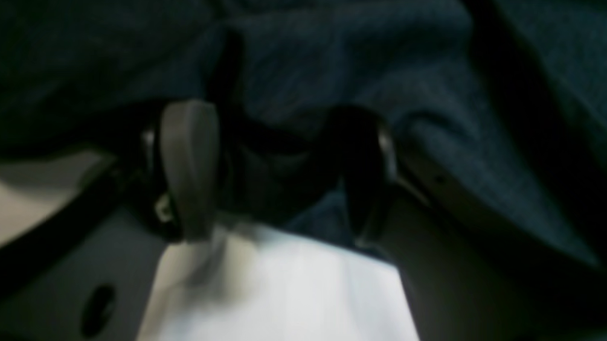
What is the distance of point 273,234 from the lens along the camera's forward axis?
0.127 m

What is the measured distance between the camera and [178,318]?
0.121 meters

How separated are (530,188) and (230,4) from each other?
5.23 inches

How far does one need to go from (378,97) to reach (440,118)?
0.024m

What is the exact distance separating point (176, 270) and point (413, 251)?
0.086 metres

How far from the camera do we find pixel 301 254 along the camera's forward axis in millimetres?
129

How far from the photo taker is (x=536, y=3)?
5.12 inches

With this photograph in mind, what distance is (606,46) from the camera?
13.7cm

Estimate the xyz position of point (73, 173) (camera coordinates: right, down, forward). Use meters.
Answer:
(-0.081, 0.001, 0.111)

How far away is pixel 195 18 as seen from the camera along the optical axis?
112 mm

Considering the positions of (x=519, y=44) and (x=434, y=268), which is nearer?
(x=434, y=268)

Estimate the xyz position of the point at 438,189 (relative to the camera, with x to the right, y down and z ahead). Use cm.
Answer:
(2.9, 0.4, 7.3)

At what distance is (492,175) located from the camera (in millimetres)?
129

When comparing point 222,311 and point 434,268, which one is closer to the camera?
point 434,268

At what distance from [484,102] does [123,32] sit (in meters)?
0.137

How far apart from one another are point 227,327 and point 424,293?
3.13 inches

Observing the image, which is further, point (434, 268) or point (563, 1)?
point (563, 1)

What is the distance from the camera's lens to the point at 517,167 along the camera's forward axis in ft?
0.440

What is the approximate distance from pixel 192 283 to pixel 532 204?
13.2 cm

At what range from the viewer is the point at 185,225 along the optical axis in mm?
89

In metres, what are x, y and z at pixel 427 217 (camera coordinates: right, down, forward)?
(0.025, 0.010, 0.071)
